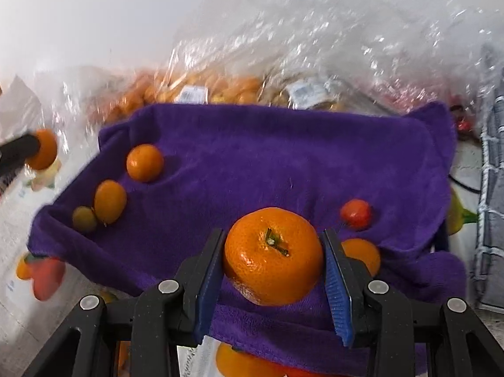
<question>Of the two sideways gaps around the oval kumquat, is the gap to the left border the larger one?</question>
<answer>No</answer>
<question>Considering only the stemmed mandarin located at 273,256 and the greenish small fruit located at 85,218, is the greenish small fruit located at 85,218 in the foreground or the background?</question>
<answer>The background</answer>
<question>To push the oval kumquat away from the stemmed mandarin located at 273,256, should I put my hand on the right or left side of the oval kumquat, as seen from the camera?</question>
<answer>Right</answer>
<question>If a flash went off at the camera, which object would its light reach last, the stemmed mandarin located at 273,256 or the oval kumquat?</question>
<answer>The oval kumquat</answer>
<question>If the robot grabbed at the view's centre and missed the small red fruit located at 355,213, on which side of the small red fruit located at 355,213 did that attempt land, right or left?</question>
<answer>Left</answer>
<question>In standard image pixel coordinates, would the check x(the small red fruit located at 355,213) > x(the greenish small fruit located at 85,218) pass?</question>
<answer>Yes</answer>
